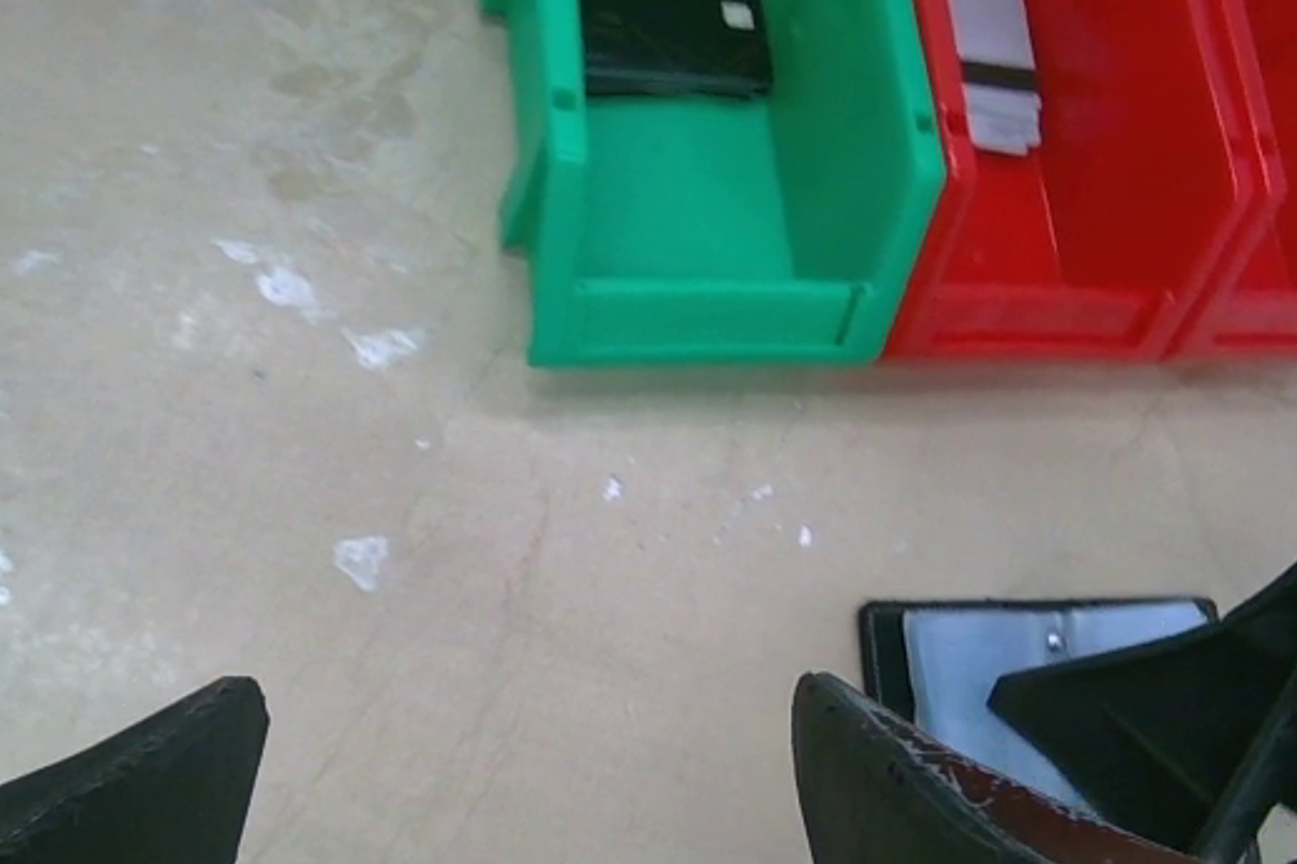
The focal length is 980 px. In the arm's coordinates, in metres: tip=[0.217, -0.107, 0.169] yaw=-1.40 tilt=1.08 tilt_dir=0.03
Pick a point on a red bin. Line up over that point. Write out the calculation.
Red bin: at (1080, 249)
Where the gripper would land: (418, 730)
Offset right in the picture ≈ 0.250 m
Offset up in the picture ≈ 0.184 m
Picture right, in the arm's axes = (cos(yaw), sin(yaw)) = (cos(-1.40), sin(-1.40)) = (0.170, -0.985)
Picture up, in the arm's axes = (-sin(yaw), cos(yaw)) = (0.985, 0.170)
Move = offset right · picture right + offset up · picture up = 0.250 · (0.170, -0.985) + 0.184 · (0.985, 0.170) = (0.224, -0.215) m
Goal = tip + move = (0.217, -0.107) + (0.224, -0.215) = (0.441, -0.322) m
Distance to move = √(0.224² + (-0.215)²) = 0.310 m
Already lined up (within 0.02 m)? 0.310 ≥ 0.02, so no
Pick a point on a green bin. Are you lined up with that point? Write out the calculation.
Green bin: at (692, 226)
Where the gripper would land: (418, 730)
Offset right in the picture ≈ 0.092 m
Offset up in the picture ≈ 0.178 m
Picture right, in the arm's axes = (cos(yaw), sin(yaw)) = (cos(-1.40), sin(-1.40)) = (0.170, -0.985)
Picture up, in the arm's axes = (-sin(yaw), cos(yaw)) = (0.985, 0.170)
Move = offset right · picture right + offset up · picture up = 0.092 · (0.170, -0.985) + 0.178 · (0.985, 0.170) = (0.191, -0.060) m
Goal = tip + move = (0.217, -0.107) + (0.191, -0.060) = (0.408, -0.167) m
Distance to move = √(0.191² + (-0.060)²) = 0.200 m
Lined up (within 0.02 m)? 0.200 ≥ 0.02, so no
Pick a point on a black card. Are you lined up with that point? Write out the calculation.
Black card: at (674, 23)
Where the gripper would land: (418, 730)
Offset right in the picture ≈ 0.083 m
Offset up in the picture ≈ 0.254 m
Picture right, in the arm's axes = (cos(yaw), sin(yaw)) = (cos(-1.40), sin(-1.40)) = (0.170, -0.985)
Picture up, in the arm's axes = (-sin(yaw), cos(yaw)) = (0.985, 0.170)
Move = offset right · picture right + offset up · picture up = 0.083 · (0.170, -0.985) + 0.254 · (0.985, 0.170) = (0.264, -0.039) m
Goal = tip + move = (0.217, -0.107) + (0.264, -0.039) = (0.481, -0.146) m
Distance to move = √(0.264² + (-0.039)²) = 0.267 m
Lined up (within 0.02 m)? 0.267 ≥ 0.02, so no
